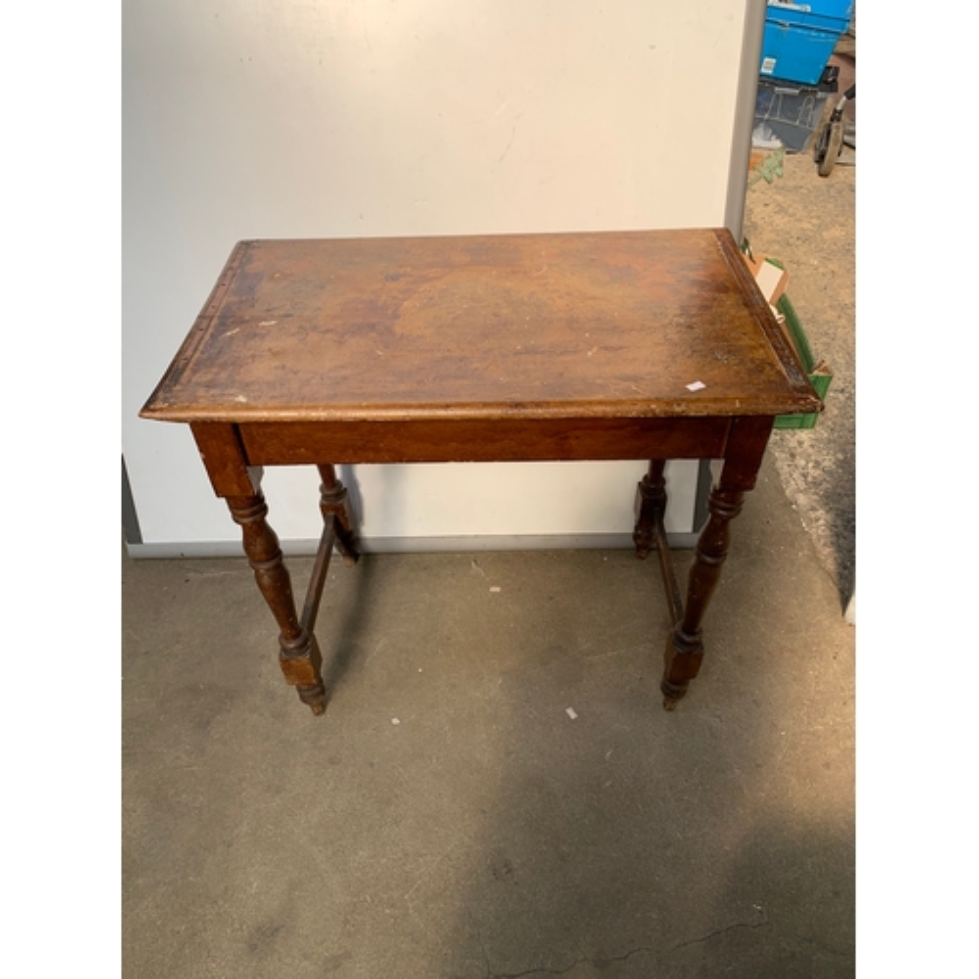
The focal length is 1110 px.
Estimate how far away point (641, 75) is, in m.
1.774
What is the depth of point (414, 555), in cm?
230.7
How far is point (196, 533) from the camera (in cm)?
228.1
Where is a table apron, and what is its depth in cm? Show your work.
Pixel: (482, 441)
Endpoints: (243, 441), (725, 437)
Size in pixels = √((725 - 243)² + (441 - 437)²) = 482 px
Actual size ≈ 67.1 cm
Distance = focal length · actual size / size in pixels = 1110 · 67.1 / 482 = 154.5 cm
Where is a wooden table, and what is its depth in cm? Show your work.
Pixel: (482, 382)
Endpoints: (153, 394), (805, 376)
Size in pixels = √((805 - 153)² + (394 - 376)²) = 652 px
Actual size ≈ 92.0 cm
Distance = focal length · actual size / size in pixels = 1110 · 92.0 / 652 = 156.6 cm
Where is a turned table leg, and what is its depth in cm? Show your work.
Pixel: (711, 551)
Endpoints: (668, 707), (754, 418)
Size in pixels = √((754 - 668)² + (707 - 418)²) = 302 px
Actual size ≈ 46.5 cm
Distance = focal length · actual size / size in pixels = 1110 · 46.5 / 302 = 170.9 cm
